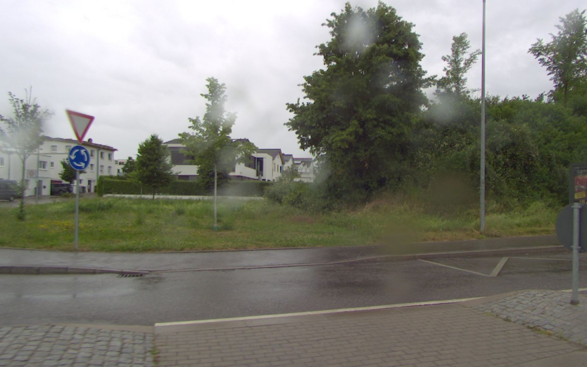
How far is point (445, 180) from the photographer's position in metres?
18.7

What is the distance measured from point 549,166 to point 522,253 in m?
9.85

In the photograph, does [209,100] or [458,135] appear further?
[458,135]

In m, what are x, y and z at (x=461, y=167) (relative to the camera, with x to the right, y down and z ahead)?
(7.73, -0.71, 18.70)

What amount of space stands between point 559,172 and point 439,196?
557cm

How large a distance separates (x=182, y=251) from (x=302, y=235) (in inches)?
157

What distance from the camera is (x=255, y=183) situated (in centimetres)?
4808

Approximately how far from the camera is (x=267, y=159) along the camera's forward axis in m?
63.0

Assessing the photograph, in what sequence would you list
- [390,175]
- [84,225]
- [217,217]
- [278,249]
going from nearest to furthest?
[278,249], [84,225], [217,217], [390,175]

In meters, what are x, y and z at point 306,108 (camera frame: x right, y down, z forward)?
(0.69, -3.79, 21.40)

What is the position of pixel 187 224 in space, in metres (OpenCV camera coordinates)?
(-4.29, 1.61, 16.29)

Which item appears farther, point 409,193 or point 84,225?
point 409,193

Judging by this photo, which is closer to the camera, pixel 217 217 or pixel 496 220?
pixel 496 220

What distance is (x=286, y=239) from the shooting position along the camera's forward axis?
11.9 m

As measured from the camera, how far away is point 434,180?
18.9 metres

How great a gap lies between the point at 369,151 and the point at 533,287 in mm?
13100

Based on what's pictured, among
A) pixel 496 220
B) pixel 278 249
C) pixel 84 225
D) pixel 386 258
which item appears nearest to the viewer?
pixel 386 258

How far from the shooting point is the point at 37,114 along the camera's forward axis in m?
16.8

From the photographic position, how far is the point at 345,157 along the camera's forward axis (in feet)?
62.5

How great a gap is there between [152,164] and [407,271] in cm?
2976

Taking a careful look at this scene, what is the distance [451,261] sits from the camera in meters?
9.47

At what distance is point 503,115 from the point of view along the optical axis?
20963mm

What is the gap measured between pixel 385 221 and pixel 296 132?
24.5 ft
